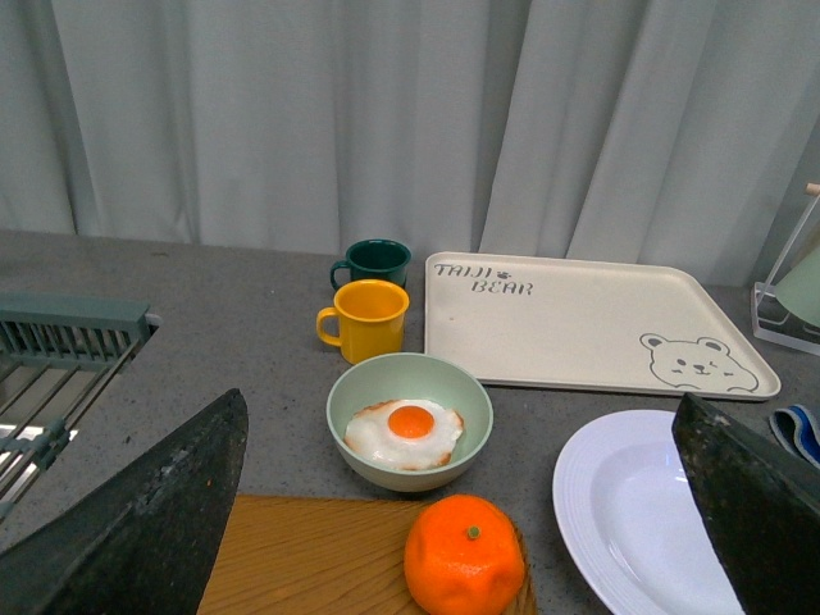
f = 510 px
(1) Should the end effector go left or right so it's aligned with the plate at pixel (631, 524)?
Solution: Right
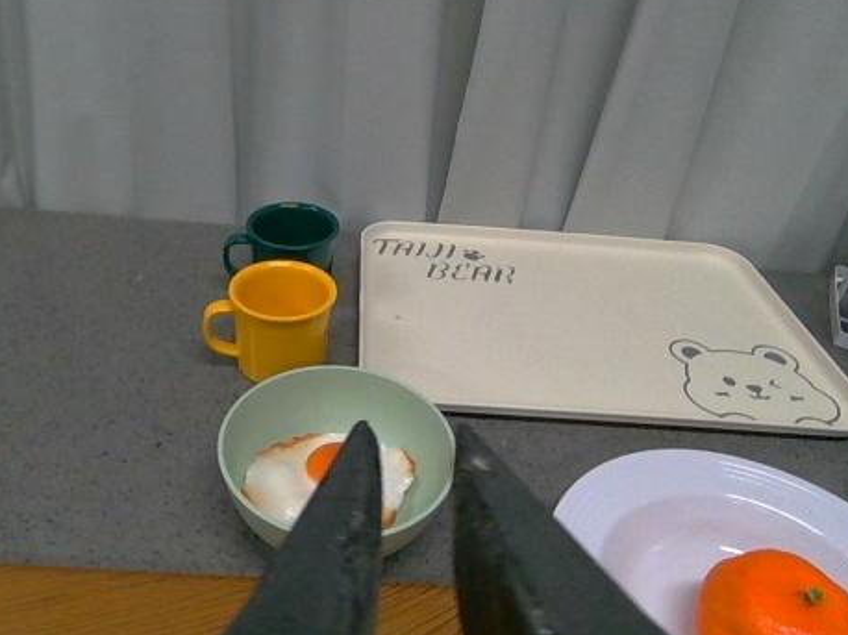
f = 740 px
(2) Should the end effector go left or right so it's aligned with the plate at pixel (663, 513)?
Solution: Right
